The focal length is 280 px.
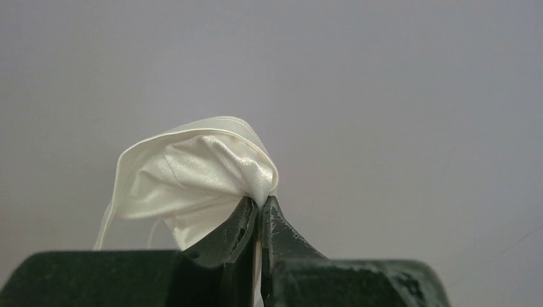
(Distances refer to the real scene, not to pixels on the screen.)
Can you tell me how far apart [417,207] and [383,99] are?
0.216 m

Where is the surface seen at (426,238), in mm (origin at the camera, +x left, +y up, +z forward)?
(-268, -146, 486)

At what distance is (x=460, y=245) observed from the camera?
20.87 inches

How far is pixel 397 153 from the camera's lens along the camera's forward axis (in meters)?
0.333

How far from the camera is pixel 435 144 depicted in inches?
13.17

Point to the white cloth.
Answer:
(193, 173)

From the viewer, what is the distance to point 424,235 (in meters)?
0.478

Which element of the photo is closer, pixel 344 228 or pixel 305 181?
pixel 305 181

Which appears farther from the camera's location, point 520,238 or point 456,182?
point 520,238

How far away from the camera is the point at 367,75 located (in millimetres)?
267

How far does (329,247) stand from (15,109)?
0.416 meters

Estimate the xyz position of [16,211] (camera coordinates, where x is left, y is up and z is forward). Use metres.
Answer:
(0.269, -0.057, 0.284)

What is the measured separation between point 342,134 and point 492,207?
1.162ft

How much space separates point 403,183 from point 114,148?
1.138 feet

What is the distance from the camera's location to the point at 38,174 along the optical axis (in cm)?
26.1

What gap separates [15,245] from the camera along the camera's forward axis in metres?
0.314

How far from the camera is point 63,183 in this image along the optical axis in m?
0.273

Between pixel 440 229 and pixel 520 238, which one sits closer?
pixel 440 229
